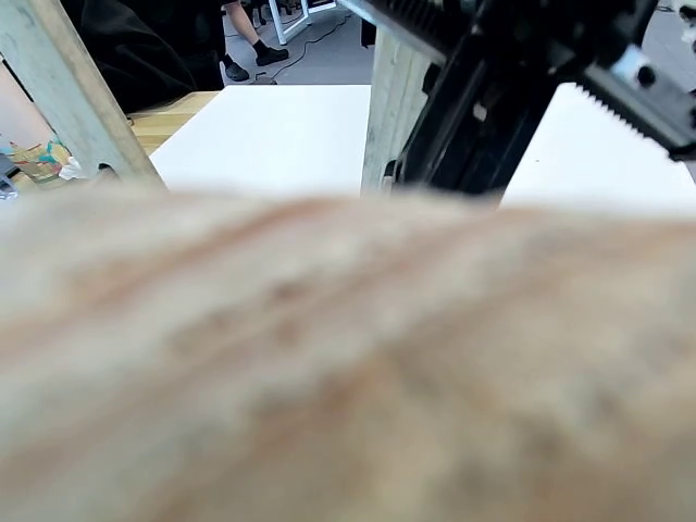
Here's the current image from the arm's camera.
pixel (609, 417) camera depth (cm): 6.3
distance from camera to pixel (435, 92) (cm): 9.8
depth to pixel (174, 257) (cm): 7.2
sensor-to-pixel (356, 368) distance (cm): 7.0
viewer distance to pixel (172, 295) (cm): 6.2
